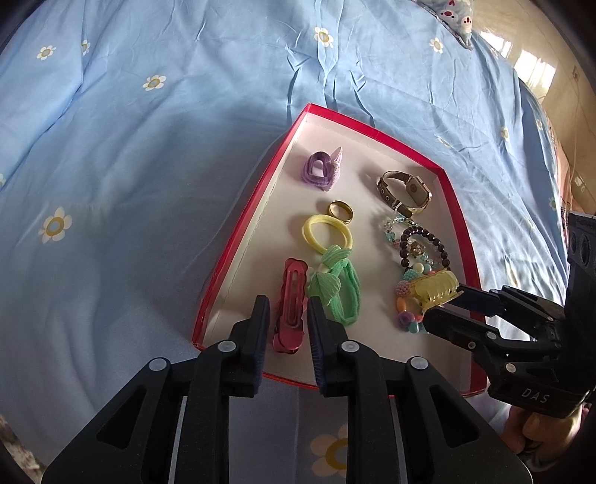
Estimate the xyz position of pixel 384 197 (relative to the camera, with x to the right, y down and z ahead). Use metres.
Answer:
(0.099, -0.049, 0.217)

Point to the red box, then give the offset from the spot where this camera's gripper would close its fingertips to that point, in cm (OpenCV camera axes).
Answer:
(237,237), offset (-2.7, -3.9, -0.4)

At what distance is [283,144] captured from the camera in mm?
180

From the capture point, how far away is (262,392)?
11.2 cm

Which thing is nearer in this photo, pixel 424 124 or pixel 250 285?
pixel 250 285

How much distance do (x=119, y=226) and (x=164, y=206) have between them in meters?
0.05

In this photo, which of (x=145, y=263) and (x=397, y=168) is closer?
(x=145, y=263)

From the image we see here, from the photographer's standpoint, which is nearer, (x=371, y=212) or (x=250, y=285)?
(x=250, y=285)

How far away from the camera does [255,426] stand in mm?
101

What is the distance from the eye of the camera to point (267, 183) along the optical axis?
6.35 inches

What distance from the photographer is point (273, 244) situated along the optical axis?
158mm

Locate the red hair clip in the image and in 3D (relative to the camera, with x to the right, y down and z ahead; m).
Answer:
[289, 302], at (0.001, 0.032, 0.125)

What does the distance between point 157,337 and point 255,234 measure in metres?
0.10

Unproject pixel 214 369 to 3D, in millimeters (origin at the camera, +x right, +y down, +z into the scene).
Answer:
(-24, 41, 65)

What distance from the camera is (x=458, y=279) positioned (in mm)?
177

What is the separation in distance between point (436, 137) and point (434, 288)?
0.40m

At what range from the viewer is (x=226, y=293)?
12.9cm

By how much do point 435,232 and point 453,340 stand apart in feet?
0.47

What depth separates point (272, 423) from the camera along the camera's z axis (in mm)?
104

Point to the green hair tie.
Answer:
[340, 288]
